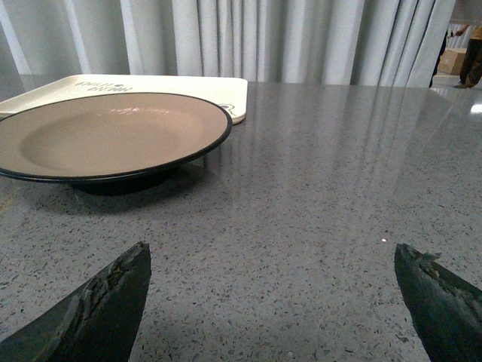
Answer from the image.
How far forward, along the gripper's axis, is the plate at x=108, y=137 from the tips of the jaws? Use centimetres. Round it. Say it as you would aloud.
Twenty-four centimetres
The plate at x=108, y=137 sideways from the fingers: how far? Use centimetres. Round it. Say it as you would aloud.
Sixteen centimetres left
